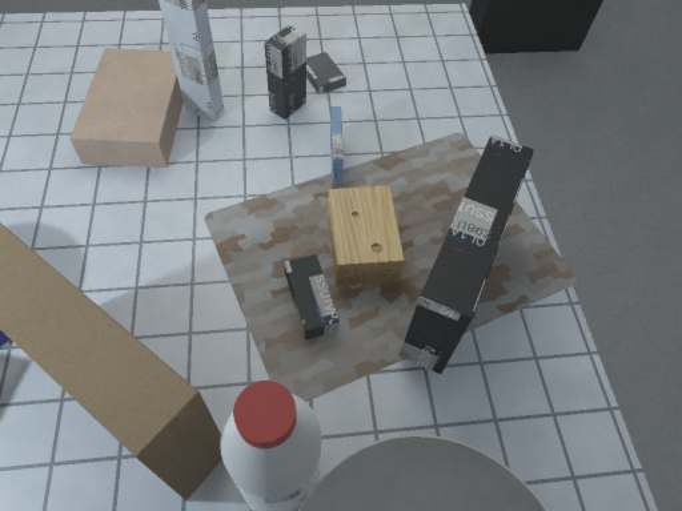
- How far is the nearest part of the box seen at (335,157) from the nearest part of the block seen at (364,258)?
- 0.031m
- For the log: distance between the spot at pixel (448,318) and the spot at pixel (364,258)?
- 0.114m
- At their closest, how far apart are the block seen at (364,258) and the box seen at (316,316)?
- 0.011m
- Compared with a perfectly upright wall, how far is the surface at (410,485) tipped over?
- 42°
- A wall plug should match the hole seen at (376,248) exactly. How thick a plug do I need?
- 0.011m
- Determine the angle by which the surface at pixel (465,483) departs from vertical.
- 32°
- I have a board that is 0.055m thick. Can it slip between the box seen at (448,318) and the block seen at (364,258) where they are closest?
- nope
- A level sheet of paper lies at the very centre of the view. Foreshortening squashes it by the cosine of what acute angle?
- 33°
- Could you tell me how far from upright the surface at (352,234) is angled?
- 90°
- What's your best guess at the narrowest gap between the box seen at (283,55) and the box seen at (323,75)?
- 0.019m
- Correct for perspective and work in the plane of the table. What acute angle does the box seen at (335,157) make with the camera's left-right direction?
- 88°
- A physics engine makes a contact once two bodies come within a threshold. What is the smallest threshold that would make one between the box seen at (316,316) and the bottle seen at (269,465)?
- 0.086m
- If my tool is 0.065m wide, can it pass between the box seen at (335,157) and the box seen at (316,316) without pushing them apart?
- yep
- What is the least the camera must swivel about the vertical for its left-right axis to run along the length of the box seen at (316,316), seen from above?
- 73°
